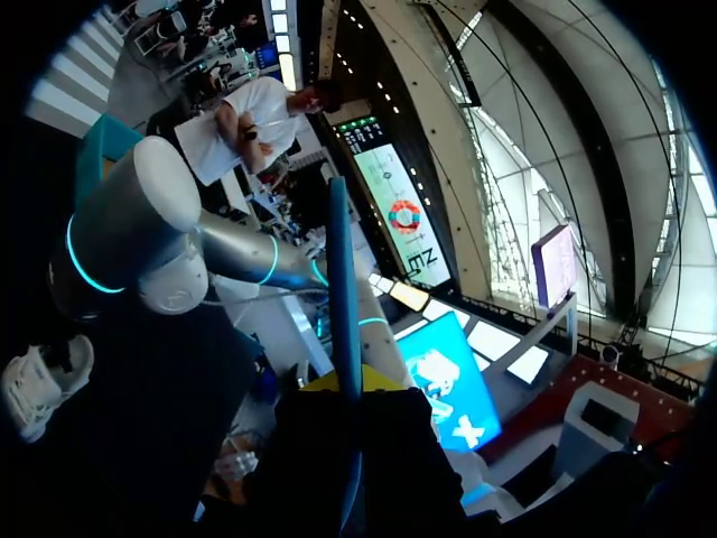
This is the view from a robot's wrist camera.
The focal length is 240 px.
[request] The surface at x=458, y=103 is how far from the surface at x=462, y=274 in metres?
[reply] Roughly 4.38 metres.
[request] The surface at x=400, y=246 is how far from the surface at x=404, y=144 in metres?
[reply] Roughly 2.95 metres.
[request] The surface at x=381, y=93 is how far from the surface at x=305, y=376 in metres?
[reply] Roughly 7.26 metres.
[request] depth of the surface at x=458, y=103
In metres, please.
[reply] Roughly 4.08 metres.
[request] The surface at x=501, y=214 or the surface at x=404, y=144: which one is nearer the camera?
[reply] The surface at x=501, y=214.
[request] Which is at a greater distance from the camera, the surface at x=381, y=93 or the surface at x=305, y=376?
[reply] The surface at x=381, y=93.
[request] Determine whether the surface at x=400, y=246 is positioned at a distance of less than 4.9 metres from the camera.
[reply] No.
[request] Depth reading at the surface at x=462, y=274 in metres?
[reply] Roughly 5.89 metres.
